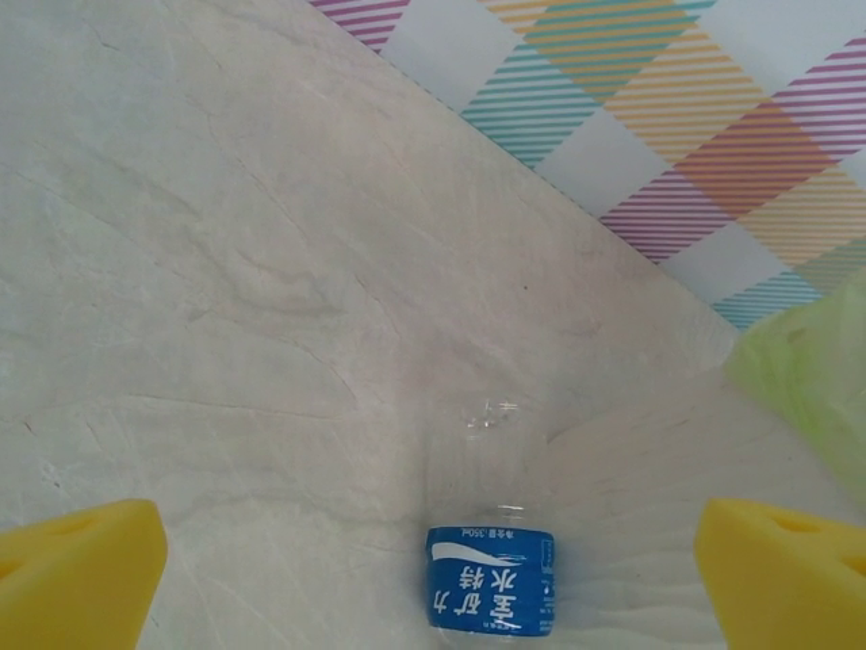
Q: Give the vector from the gripper fingertips to the blue label in centimetres, in the camera frame with x right, y down, z forward.
A: (2.9, 8.2, 15.7)
